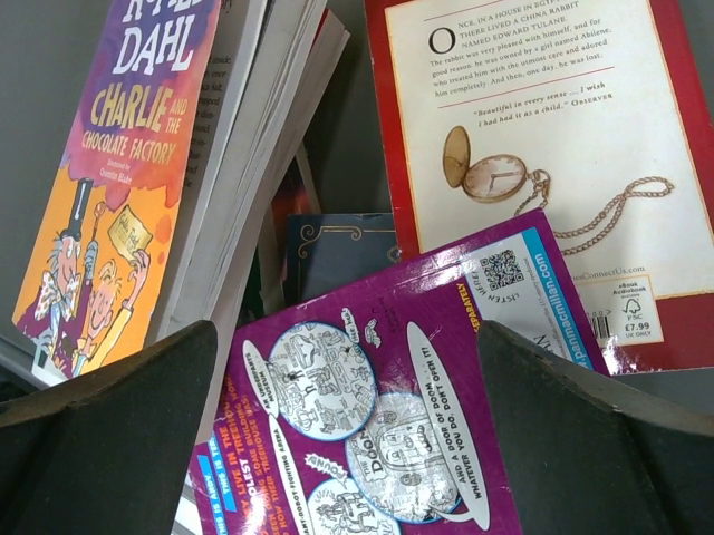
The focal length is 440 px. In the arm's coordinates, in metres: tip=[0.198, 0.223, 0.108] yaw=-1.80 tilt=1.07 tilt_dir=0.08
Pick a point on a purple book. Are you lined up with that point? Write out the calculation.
Purple book: pixel (353, 428)
Going straight down, the gripper lands at: (382, 329)
Offset right in the picture ≈ -0.015 m
Offset up in the picture ≈ -0.041 m
Picture right, in the arm's axes = (cos(yaw), sin(yaw)) = (cos(-1.80), sin(-1.80)) = (-0.227, -0.974)
Picture up, in the arm's axes = (-sin(yaw), cos(yaw)) = (0.974, -0.227)
Move = offset right × picture right + offset up × picture up = -0.015 × (-0.227, -0.974) + (-0.041) × (0.974, -0.227) = (-0.037, 0.024) m
Target = tip + move = (0.198, 0.223) + (-0.037, 0.024) = (0.161, 0.247) m
Distance to move = √((-0.037)² + 0.024²) = 0.044 m
Lined up (within 0.02 m)? 0.044 ≥ 0.02, so no
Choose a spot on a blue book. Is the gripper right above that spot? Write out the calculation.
Blue book: pixel (336, 250)
Going straight down, the gripper lands at: (382, 329)
Offset right in the picture ≈ -0.037 m
Offset up in the picture ≈ 0.039 m
Picture right, in the arm's axes = (cos(yaw), sin(yaw)) = (cos(-1.80), sin(-1.80)) = (-0.227, -0.974)
Picture up, in the arm's axes = (-sin(yaw), cos(yaw)) = (0.974, -0.227)
Move = offset right × picture right + offset up × picture up = -0.037 × (-0.227, -0.974) + 0.039 × (0.974, -0.227) = (0.046, 0.027) m
Target = tip + move = (0.198, 0.223) + (0.046, 0.027) = (0.244, 0.250) m
Distance to move = √(0.046² + 0.027²) = 0.053 m
Lined up (within 0.02 m)? 0.053 ≥ 0.02, so no
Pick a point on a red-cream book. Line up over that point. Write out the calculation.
Red-cream book: pixel (561, 106)
Going straight down, the gripper lands at: (382, 329)
Offset right in the picture ≈ 0.069 m
Offset up in the picture ≈ 0.093 m
Picture right, in the arm's axes = (cos(yaw), sin(yaw)) = (cos(-1.80), sin(-1.80)) = (-0.227, -0.974)
Picture up, in the arm's axes = (-sin(yaw), cos(yaw)) = (0.974, -0.227)
Move = offset right × picture right + offset up × picture up = 0.069 × (-0.227, -0.974) + 0.093 × (0.974, -0.227) = (0.075, -0.088) m
Target = tip + move = (0.198, 0.223) + (0.075, -0.088) = (0.273, 0.135) m
Distance to move = √(0.075² + (-0.088)²) = 0.116 m
Lined up before moving (within 0.02 m)? 0.116 ≥ 0.02, so no
